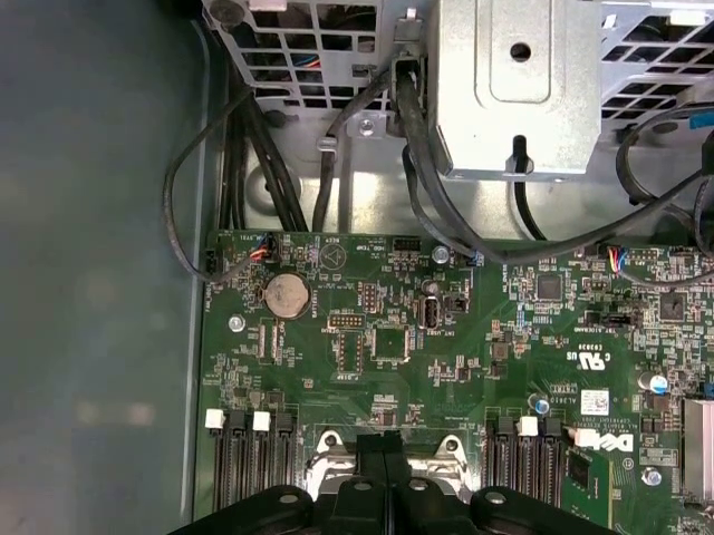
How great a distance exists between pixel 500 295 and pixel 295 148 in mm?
127

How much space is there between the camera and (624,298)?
206 mm

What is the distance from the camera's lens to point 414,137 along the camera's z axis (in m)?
0.141

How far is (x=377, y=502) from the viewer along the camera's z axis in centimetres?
10.0

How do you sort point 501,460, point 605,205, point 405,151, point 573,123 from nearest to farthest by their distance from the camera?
point 573,123 < point 405,151 < point 501,460 < point 605,205

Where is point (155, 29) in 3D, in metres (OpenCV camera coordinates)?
(-0.071, -0.087, 0.157)

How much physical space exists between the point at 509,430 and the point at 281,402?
10.1cm

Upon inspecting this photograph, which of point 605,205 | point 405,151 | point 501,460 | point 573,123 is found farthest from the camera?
point 605,205

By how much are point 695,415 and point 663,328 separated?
0.040 meters

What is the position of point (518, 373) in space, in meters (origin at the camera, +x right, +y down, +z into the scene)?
(0.076, 0.047, 0.205)

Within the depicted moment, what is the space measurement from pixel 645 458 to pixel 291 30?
237 millimetres

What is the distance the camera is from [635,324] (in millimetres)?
204

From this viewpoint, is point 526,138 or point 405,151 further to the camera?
point 405,151

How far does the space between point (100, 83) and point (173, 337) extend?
99 mm

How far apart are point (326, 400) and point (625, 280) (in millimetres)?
151

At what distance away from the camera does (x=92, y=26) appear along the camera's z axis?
12.2 centimetres

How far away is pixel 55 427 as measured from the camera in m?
0.113

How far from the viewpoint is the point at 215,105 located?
208mm

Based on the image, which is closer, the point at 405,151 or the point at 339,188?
the point at 405,151

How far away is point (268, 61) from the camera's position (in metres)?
0.175

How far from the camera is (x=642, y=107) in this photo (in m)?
0.202

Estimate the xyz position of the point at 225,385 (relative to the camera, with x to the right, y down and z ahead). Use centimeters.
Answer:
(-6.0, 5.3, 20.6)

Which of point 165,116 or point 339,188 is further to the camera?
point 339,188
